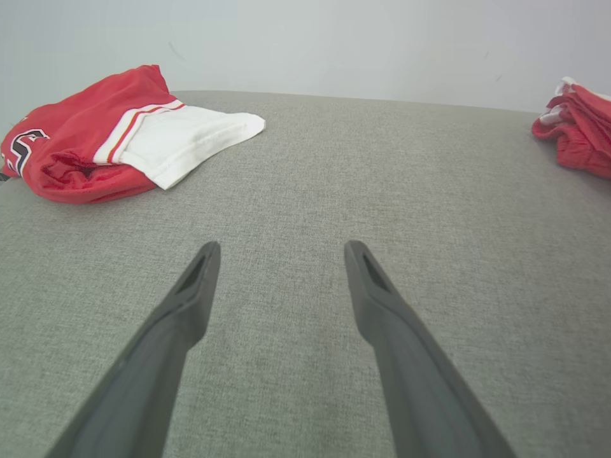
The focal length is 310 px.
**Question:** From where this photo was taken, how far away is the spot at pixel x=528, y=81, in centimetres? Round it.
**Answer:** 56 centimetres or so.

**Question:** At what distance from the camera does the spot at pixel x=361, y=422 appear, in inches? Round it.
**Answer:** Approximately 5 inches.

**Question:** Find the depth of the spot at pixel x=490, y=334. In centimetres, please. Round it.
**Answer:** 17 centimetres or so.

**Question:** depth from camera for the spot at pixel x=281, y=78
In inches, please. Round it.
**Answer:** About 23 inches from the camera.

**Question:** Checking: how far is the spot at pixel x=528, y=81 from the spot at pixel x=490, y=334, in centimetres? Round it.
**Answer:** It's about 57 centimetres.

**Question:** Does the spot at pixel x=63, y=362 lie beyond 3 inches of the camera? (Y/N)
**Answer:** Y

